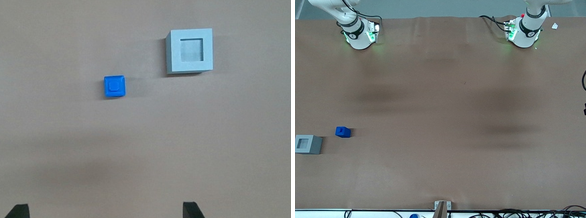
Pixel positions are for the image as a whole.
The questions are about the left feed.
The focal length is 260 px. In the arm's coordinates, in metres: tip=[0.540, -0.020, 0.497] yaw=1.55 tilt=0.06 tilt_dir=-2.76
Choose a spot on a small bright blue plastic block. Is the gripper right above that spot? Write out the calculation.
Small bright blue plastic block: pixel (115, 87)
Going straight down, the gripper lands at: (127, 119)
Gap right in the image ≈ -0.023 m
Gap up in the image ≈ 0.079 m
Image right, in the arm's axes = (cos(yaw), sin(yaw)) = (cos(1.55), sin(1.55)) = (0.021, 1.000)
Image up, in the arm's axes = (-sin(yaw), cos(yaw)) = (-1.000, 0.021)
Move = gap right * image right + gap up * image up = -0.023 * (0.021, 1.000) + 0.079 * (-1.000, 0.021) = (-0.079, -0.021) m
Goal = tip + move = (0.540, -0.020) + (-0.079, -0.021) = (0.461, -0.041) m
Distance to move = sqrt((-0.079)^2 + (-0.021)^2) = 0.082 m
Lined up (within 0.02 m)? 0.082 >= 0.02, so no
